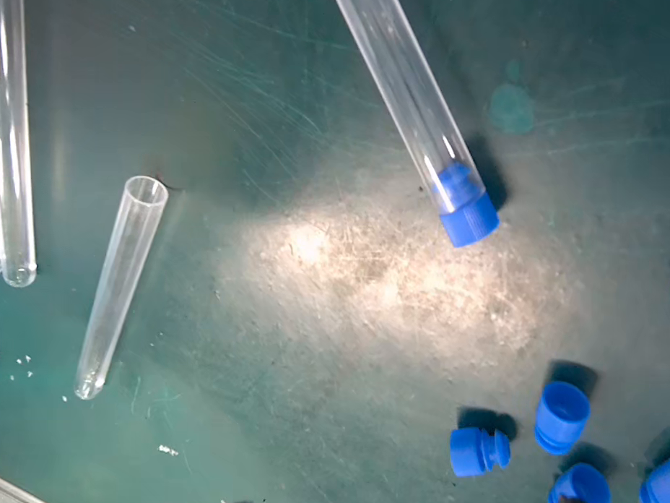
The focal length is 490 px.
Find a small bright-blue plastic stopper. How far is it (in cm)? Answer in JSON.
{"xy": [565, 408], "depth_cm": 15.7}
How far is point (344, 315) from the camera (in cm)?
18.9
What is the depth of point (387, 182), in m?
0.159
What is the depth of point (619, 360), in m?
0.155
